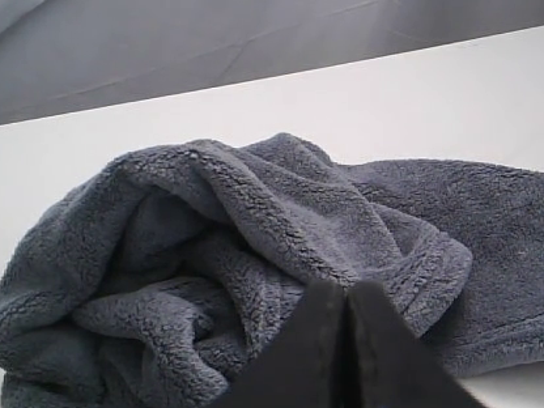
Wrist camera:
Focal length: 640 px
### What forward advance puts the fingertips level with the grey-blue towel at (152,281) (mm)?
173 millimeters

### Sideways adjustment for the grey-blue towel (mm)?
Left by 87 millimeters

